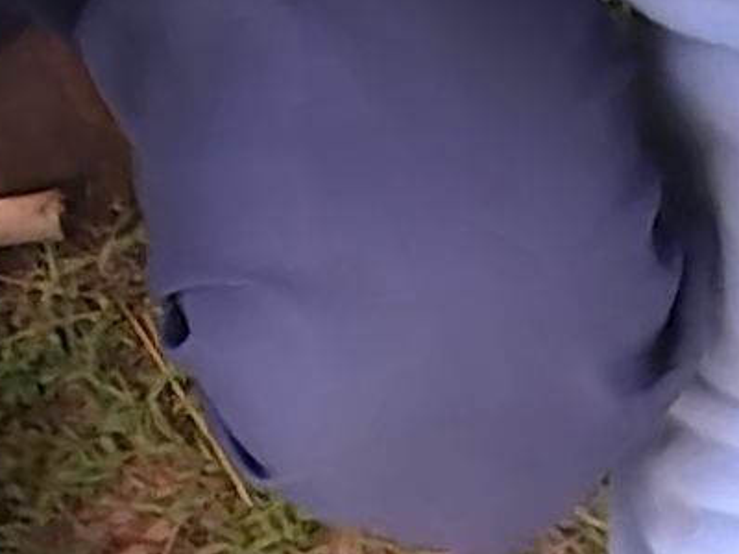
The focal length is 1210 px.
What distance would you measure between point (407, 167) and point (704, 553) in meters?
0.133

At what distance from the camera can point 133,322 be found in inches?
27.03

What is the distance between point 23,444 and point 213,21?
39.7 cm

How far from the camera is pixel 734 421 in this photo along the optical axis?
305 millimetres

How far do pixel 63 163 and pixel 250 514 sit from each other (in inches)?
9.31

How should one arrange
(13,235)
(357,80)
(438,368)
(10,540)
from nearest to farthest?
(438,368) < (357,80) < (10,540) < (13,235)

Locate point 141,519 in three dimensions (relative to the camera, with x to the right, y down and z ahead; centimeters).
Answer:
(-11.9, 12.7, 64.6)

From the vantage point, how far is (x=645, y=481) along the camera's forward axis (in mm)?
343

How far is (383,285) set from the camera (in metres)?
0.253

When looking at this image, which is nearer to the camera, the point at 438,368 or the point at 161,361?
the point at 438,368

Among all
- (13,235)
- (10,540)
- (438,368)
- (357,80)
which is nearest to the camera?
(438,368)

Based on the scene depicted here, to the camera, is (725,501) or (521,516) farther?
(725,501)

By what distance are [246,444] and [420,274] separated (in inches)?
2.66

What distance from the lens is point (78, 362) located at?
680 millimetres

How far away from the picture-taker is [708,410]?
1.019 feet

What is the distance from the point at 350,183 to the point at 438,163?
0.020m

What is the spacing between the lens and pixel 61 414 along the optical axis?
0.668 metres

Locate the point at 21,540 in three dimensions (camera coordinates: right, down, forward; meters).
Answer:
(-0.178, 0.134, 0.634)

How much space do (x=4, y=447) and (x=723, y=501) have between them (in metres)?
0.444

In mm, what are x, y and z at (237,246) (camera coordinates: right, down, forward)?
(-30, -7, 280)

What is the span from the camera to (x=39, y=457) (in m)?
0.654

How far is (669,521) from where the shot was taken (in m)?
0.326
